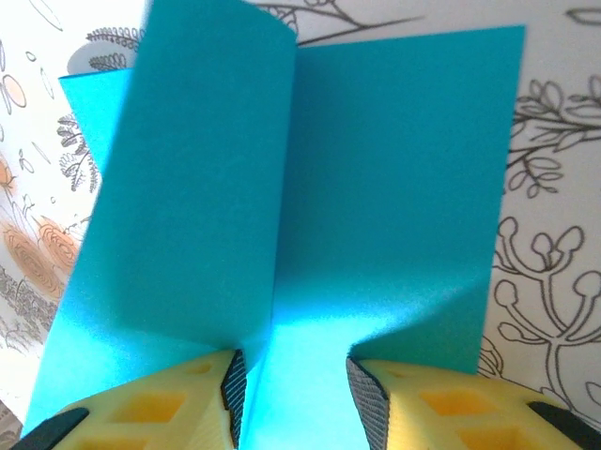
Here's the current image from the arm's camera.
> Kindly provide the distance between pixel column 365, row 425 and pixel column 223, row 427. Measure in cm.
3 centimeters
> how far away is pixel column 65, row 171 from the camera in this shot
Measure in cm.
11 centimeters
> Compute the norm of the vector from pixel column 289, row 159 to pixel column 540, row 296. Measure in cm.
5 centimeters
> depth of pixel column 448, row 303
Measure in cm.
7 centimeters
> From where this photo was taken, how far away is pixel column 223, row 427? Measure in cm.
8 centimeters
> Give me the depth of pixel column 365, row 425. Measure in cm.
8 centimeters
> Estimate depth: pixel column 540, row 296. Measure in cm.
6 centimeters
